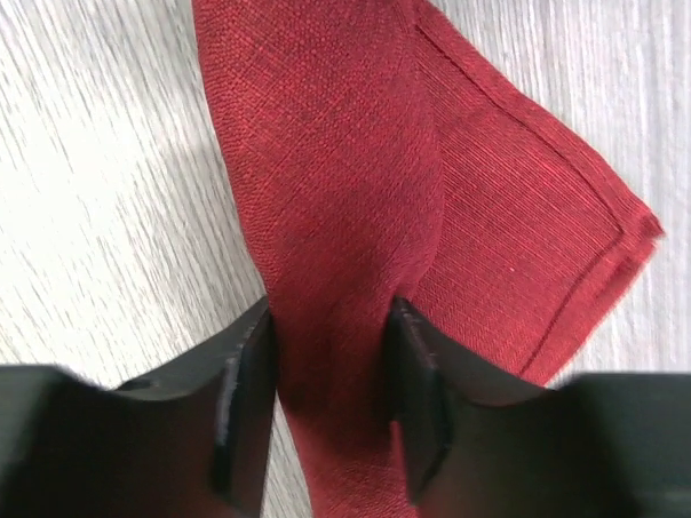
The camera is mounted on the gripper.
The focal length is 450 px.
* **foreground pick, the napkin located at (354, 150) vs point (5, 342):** The napkin located at (354, 150)
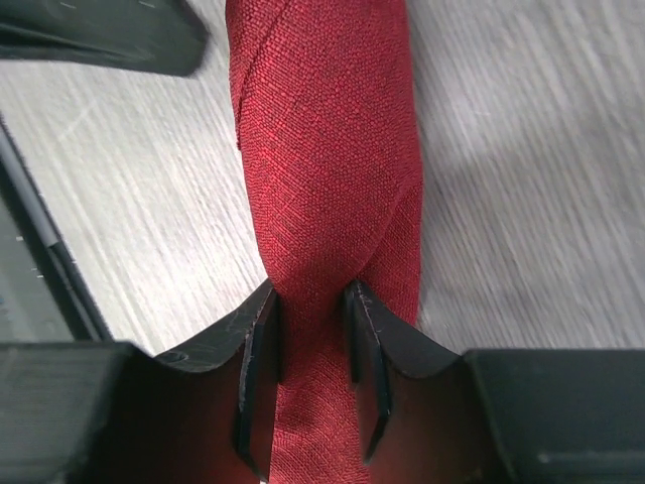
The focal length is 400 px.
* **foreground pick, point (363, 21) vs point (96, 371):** Point (96, 371)
